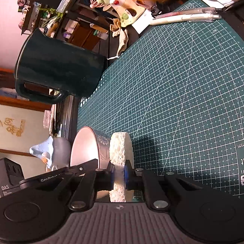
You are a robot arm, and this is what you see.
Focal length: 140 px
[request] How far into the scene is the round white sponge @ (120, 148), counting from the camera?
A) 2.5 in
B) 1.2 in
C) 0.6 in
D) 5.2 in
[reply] D
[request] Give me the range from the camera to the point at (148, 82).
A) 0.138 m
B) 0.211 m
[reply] B
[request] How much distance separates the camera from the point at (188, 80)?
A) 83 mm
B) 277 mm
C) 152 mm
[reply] C
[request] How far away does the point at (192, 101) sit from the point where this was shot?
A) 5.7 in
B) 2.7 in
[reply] A
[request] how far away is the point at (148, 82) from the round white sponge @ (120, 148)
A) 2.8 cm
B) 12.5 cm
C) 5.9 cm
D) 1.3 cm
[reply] B
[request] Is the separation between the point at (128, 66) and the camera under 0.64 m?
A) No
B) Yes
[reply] B
